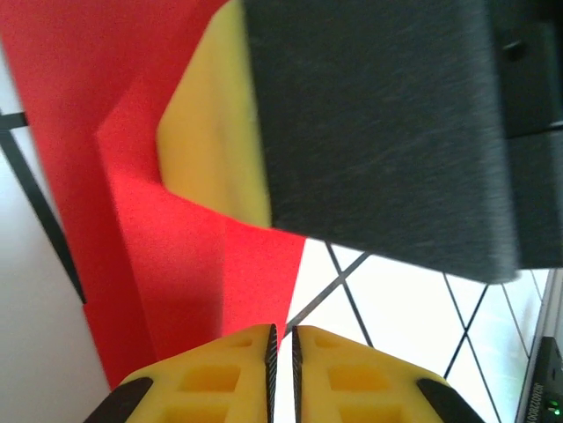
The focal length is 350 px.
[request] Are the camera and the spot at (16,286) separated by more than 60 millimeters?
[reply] Yes.
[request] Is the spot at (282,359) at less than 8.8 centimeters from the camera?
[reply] No.
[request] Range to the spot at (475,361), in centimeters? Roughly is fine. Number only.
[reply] 25
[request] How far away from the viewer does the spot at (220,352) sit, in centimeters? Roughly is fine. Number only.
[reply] 7
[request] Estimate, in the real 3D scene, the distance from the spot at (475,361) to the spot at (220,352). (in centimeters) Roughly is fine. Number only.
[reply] 25
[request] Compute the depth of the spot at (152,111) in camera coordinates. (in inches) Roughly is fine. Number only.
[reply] 4
